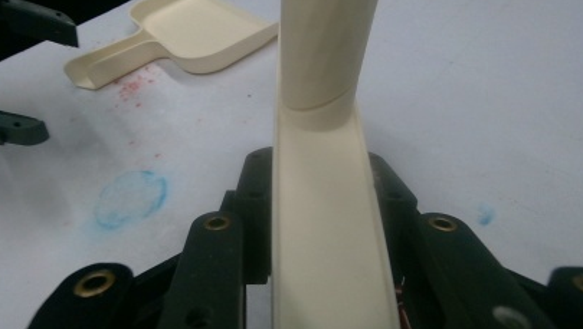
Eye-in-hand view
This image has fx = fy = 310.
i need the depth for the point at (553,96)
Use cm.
About 21.0 centimeters.
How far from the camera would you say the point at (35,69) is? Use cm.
About 32.3 centimeters.
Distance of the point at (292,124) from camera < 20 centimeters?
Yes.
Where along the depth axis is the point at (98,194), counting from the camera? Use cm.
About 20.7 centimeters.
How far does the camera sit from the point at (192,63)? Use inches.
About 10.5 inches.
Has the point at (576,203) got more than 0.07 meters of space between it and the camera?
Yes.
